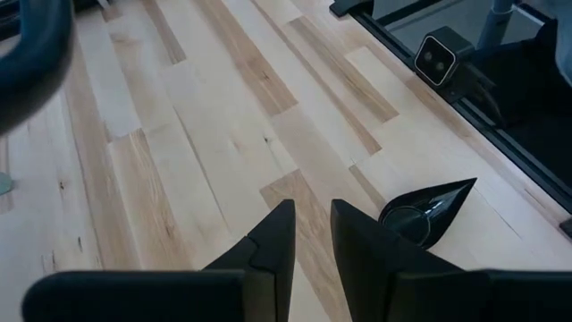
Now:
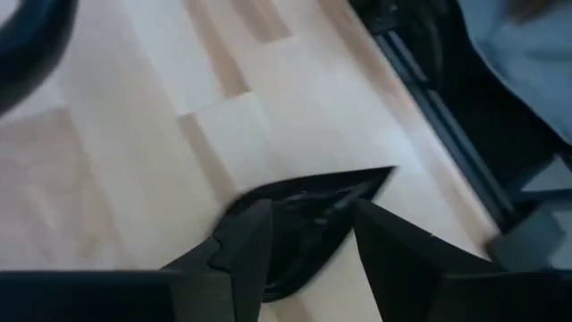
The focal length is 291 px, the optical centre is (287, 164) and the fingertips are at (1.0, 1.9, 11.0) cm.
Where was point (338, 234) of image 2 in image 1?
[447, 217]
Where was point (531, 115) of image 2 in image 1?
out of view
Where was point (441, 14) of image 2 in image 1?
[493, 86]
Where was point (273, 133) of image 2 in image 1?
[399, 170]
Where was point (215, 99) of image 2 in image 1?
[365, 156]
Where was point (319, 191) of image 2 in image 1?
[432, 196]
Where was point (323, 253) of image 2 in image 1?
[441, 227]
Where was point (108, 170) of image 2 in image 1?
[323, 197]
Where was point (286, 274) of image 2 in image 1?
[423, 239]
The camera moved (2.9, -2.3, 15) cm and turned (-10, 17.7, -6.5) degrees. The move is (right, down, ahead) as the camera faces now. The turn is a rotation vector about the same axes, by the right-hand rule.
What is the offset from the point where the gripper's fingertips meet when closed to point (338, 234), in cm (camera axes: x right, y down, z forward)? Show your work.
In image 1: (447, 217)
Lens distortion: small
Corrected for the turn = (447, 217) rotated by (10, -17.7, 6.5) degrees = (339, 173)
Disparity in y = 173 − 234 = -61 px
Pixels from centre = 173 − 164 = 9 px
Depth = (focal length × move down − pixels from centre × move ahead) ÷ disparity = (291 × (-2.3) − 9 × 15) ÷ (-61) = (-669.3 − 135) ÷ (-61) = -804.3 ÷ (-61) = 13.2 cm
Right of the camera = (x − centre x) × depth ÷ focal length = (338 − 287) × 13.2 ÷ 291 = 2.3 cm
Down from the camera = (y − centre y) × depth ÷ focal length = (234 − 164) × 13.2 ÷ 291 = 3.2 cm
Offset = (right, down, depth) − fingertips = (2.3, 3.2, 13.2) − (1.0, 1.9, 11.0) = (1.3, 1.3, 2.2) cm
Between the fingers? no
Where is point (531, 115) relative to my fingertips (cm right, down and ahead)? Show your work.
In image 1: out of view, so can't triangulate
Estimated depth ≈ 21.1 cm
Right of the camera ≈ 17.9 cm
Down from the camera ≈ -3.5 cm
Offset = (right, down, depth) − fingertips = (17.9, -3.5, 21.1) − (1.0, 1.9, 11.0) = (16.9, -5.4, 10.1) cm
Between the fingers? no
